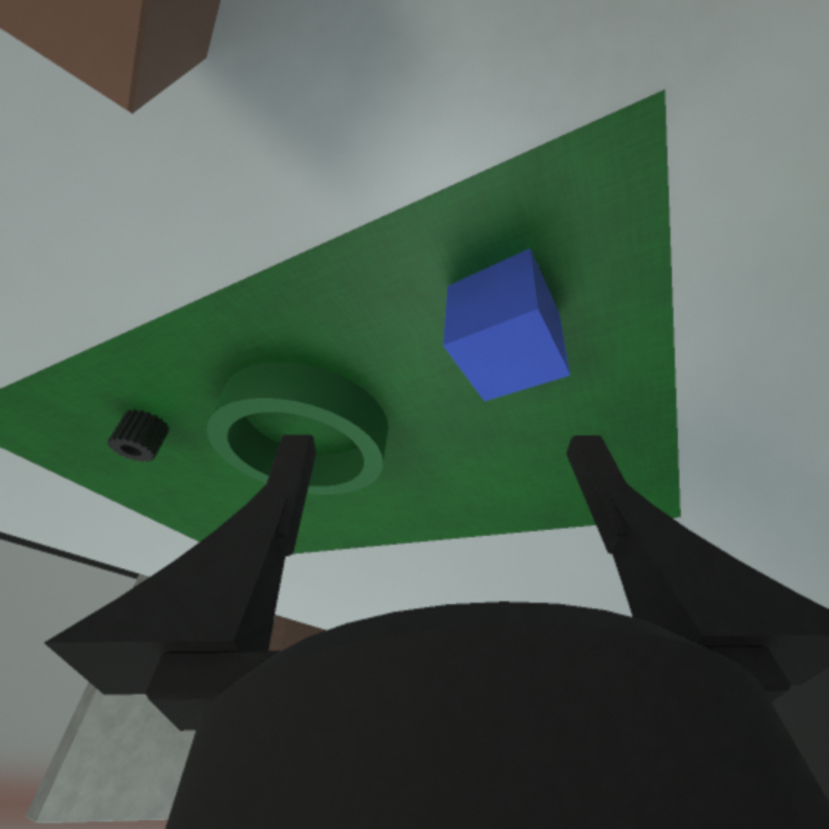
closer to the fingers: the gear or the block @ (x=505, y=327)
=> block
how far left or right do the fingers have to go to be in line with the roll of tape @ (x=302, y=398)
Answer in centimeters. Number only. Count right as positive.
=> -6
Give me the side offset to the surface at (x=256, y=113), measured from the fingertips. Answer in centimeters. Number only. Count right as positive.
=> -5
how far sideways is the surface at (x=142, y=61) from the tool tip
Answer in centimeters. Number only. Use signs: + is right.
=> -6
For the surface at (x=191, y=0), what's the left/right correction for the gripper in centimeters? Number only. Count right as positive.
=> -6
